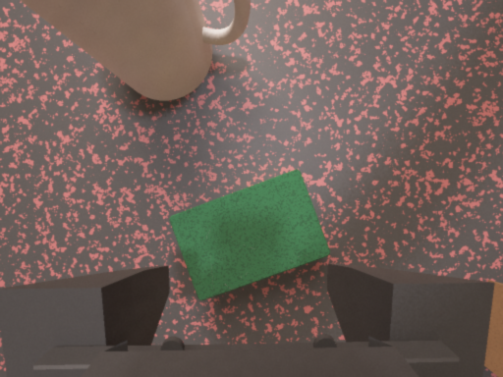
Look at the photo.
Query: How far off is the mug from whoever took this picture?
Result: Approximately 4.9 inches.
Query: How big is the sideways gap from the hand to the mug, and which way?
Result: My estimate is 2.3 inches to the left.
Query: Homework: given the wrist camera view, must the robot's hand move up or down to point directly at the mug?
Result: Camera frame says up.
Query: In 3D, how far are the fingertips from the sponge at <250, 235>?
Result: 2.6 inches from the fingertips.
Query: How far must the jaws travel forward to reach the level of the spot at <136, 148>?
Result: 4.3 inches along the approach axis.
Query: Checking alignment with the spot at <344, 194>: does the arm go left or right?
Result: From what I can see, right.
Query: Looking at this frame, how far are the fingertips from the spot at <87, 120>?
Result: Distance is 8.1 inches.
